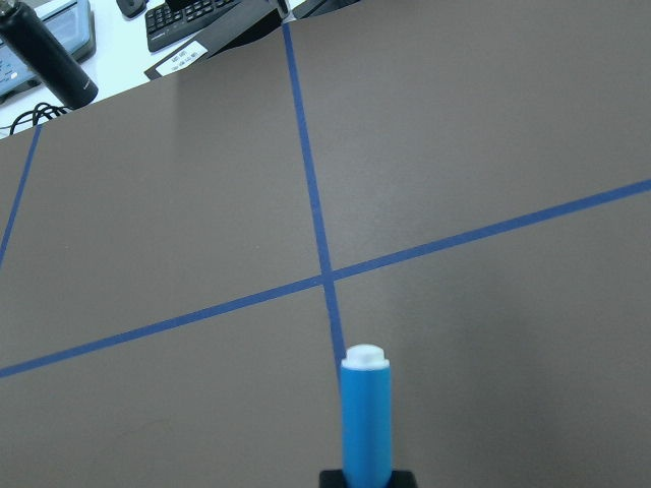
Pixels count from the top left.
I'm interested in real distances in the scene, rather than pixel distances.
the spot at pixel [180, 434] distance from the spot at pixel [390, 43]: 52.1 centimeters
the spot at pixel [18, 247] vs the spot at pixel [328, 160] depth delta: 8.0 centimeters
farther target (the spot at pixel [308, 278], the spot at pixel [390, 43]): the spot at pixel [390, 43]
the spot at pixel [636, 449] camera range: 30.5 centimeters
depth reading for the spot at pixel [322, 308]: 43.0 centimeters
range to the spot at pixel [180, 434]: 40.3 centimeters
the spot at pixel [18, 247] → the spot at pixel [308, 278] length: 41.8 centimeters
